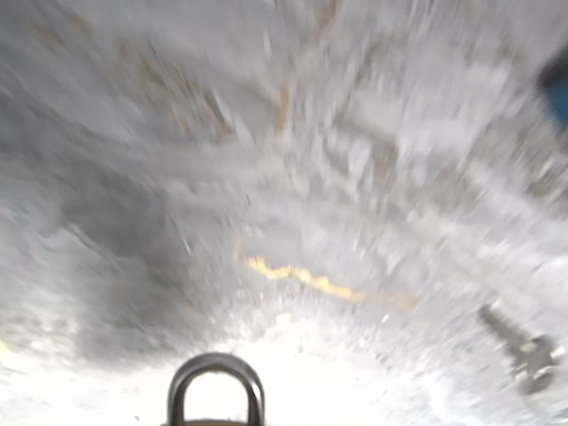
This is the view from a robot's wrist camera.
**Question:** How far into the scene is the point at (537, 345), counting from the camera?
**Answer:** 17.9 centimeters from the camera.

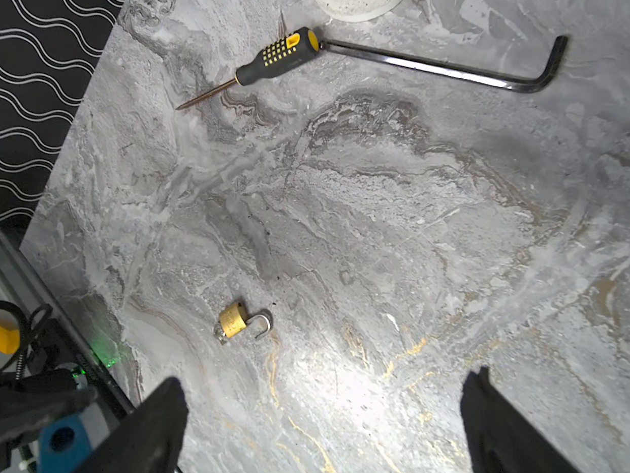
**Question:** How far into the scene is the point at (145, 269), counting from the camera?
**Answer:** 41.0 centimeters from the camera.

